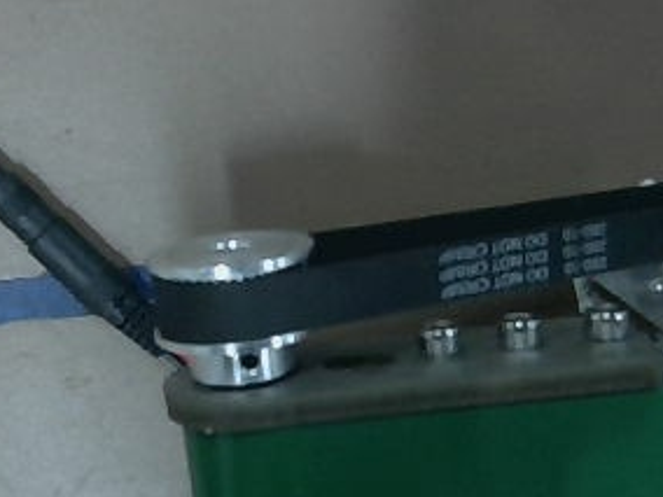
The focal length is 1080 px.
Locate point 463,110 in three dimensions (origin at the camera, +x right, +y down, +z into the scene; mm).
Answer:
(28, -30, 236)

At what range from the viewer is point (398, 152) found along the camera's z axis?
9.34 inches

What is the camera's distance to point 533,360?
0.179m

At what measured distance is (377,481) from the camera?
0.177 m

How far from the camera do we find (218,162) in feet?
0.769

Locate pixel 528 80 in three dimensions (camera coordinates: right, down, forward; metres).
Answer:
(0.042, -0.036, 0.236)

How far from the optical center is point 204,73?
0.230 meters

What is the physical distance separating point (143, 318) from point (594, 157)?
0.344 feet

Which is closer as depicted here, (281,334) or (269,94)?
(281,334)

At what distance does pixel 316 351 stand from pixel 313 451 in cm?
1.8

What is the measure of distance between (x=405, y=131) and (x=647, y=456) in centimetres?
9.0

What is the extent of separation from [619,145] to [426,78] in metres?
0.046

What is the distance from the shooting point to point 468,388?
17.4cm

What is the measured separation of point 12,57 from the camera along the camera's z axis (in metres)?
0.227

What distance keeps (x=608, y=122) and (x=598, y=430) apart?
0.086m

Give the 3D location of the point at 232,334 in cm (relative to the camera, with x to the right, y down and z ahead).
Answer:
(-1.6, 1.4, 16.9)

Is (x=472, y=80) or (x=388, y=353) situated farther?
(x=472, y=80)

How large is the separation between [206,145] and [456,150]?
54mm

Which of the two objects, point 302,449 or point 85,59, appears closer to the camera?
point 302,449

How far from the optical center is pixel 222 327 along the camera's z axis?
0.554ft

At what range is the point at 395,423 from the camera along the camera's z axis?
175 mm
